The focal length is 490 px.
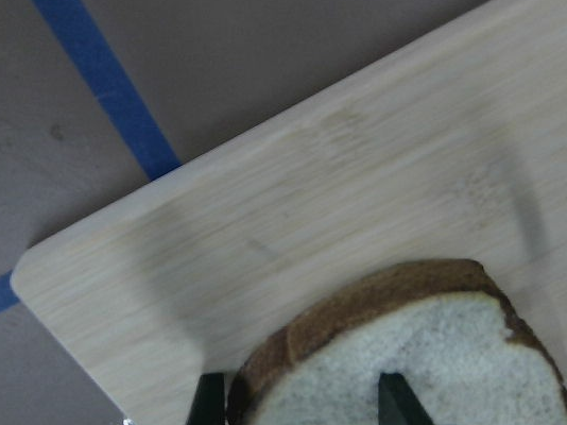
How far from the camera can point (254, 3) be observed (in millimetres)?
124

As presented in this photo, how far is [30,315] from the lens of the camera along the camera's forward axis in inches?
5.77

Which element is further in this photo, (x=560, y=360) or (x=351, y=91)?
(x=560, y=360)

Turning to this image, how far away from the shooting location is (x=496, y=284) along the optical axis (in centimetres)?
15.4

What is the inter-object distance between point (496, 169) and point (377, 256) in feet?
0.13

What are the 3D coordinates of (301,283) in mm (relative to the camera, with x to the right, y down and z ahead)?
(5, 20, 141)

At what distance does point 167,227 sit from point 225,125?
3.2cm

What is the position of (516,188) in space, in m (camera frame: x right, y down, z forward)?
(0.065, -0.007, 0.141)

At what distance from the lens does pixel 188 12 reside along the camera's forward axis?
4.80 inches

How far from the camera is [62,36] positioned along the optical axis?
0.12 meters

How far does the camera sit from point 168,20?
4.79 inches

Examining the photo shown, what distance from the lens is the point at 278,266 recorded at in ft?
0.45

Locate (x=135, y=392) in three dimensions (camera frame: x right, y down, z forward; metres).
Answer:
(-0.045, 0.054, 0.146)

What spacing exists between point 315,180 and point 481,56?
0.05 metres

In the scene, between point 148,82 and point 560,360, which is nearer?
point 148,82

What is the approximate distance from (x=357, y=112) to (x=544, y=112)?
0.168 feet

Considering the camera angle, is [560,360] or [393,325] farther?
[560,360]

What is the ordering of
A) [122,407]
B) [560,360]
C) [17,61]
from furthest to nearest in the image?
1. [560,360]
2. [122,407]
3. [17,61]

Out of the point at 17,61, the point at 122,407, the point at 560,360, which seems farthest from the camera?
the point at 560,360

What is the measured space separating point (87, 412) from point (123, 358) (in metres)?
0.04

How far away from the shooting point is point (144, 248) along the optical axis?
0.13 meters

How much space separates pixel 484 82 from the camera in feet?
0.42

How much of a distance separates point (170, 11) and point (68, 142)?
4.3 cm
